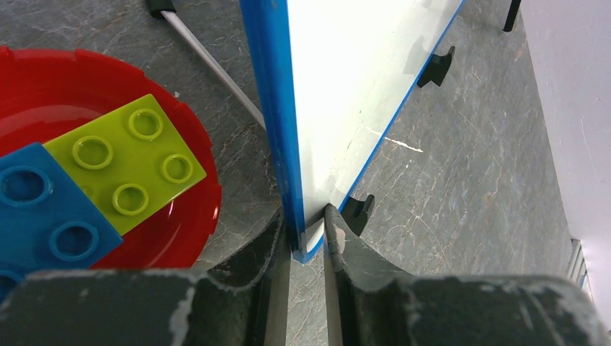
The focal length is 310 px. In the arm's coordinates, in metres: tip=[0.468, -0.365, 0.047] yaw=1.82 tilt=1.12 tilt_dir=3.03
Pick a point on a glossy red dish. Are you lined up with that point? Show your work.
Glossy red dish: pixel (64, 86)
Spot straight below the gripper: (270, 212)
Error right in the picture: about -0.094 m
Error up in the picture: about 0.043 m
Picture right, in the arm's axes = (cos(yaw), sin(yaw)) = (cos(1.82), sin(1.82)) = (-0.247, 0.969)
Picture up, in the arm's axes = (-sin(yaw), cos(yaw)) = (-0.969, -0.247)
Move = error right * picture right + error up * picture up = -0.094 * (-0.247, 0.969) + 0.043 * (-0.969, -0.247) = (-0.018, -0.102) m
New position = tip + move = (0.468, -0.365) + (-0.018, -0.102) = (0.450, -0.467) m
Distance to move = sqrt((-0.018)^2 + (-0.102)^2) = 0.104 m
Lined up (within 0.02 m)? 0.104 >= 0.02, so no
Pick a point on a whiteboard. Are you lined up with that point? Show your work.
Whiteboard: pixel (327, 120)
Spot straight below the gripper: (270, 212)
Error right in the picture: about -0.027 m, ignoring height (the point only appears right of the landing spot because of the viewpoint)
Error up in the picture: about 0.029 m
Picture right, in the arm's axes = (cos(yaw), sin(yaw)) = (cos(1.82), sin(1.82)) = (-0.247, 0.969)
Picture up, in the arm's axes = (-sin(yaw), cos(yaw)) = (-0.969, -0.247)
Move = error right * picture right + error up * picture up = -0.027 * (-0.247, 0.969) + 0.029 * (-0.969, -0.247) = (-0.021, -0.033) m
New position = tip + move = (0.468, -0.365) + (-0.021, -0.033) = (0.447, -0.398) m
Distance to move = sqrt((-0.021)^2 + (-0.033)^2) = 0.039 m
Lined up (within 0.02 m)? 0.039 >= 0.02, so no
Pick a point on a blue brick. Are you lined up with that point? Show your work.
Blue brick: pixel (58, 234)
Spot straight below the gripper: (270, 212)
Error right in the picture: about -0.092 m
Error up in the picture: about -0.003 m
Picture right, in the arm's axes = (cos(yaw), sin(yaw)) = (cos(1.82), sin(1.82)) = (-0.247, 0.969)
Picture up, in the arm's axes = (-sin(yaw), cos(yaw)) = (-0.969, -0.247)
Move = error right * picture right + error up * picture up = -0.092 * (-0.247, 0.969) + (-0.003) * (-0.969, -0.247) = (0.026, -0.088) m
New position = tip + move = (0.468, -0.365) + (0.026, -0.088) = (0.494, -0.453) m
Distance to move = sqrt(0.026^2 + (-0.088)^2) = 0.092 m
Lined up (within 0.02 m)? 0.092 >= 0.02, so no
